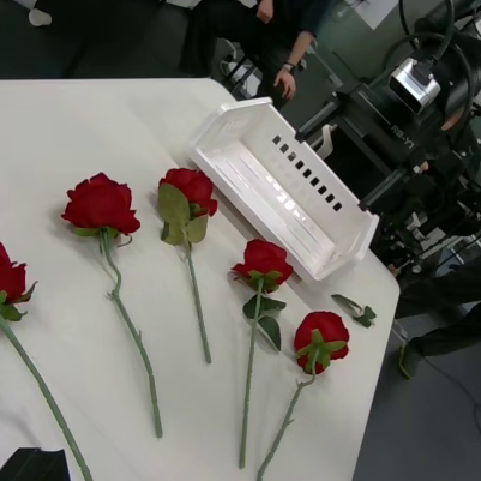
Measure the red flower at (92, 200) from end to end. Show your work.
Real size ~ 7.0 cm
Edge pixels: (68, 197), (130, 206)
Size in the image = sqrt((130 - 68)**2 + (206 - 197)**2) = 63 px
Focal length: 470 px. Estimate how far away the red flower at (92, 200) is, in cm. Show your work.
Distance = focal length * real size / size in the image = 470 * 7.0 / 63 = 52.2 cm
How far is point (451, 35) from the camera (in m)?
0.484
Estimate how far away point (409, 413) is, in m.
2.395
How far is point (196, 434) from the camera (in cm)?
50.6
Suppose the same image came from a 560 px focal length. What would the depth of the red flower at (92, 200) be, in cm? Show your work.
Distance = focal length * real size / size in the image = 560 * 7.0 / 63 = 62.2 cm
